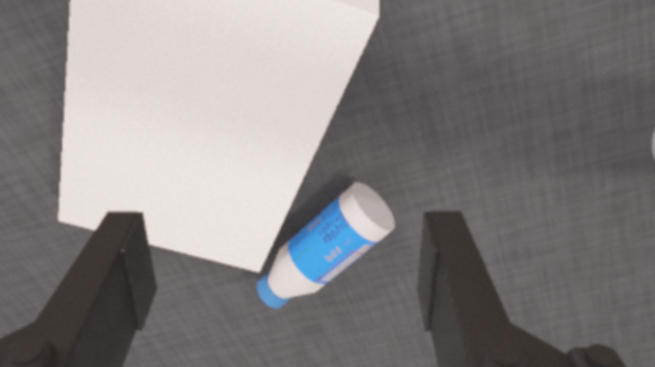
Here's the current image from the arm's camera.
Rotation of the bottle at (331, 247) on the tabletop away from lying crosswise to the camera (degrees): 48
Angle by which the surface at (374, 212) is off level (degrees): 89
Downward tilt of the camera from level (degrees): 55
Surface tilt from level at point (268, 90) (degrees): 11
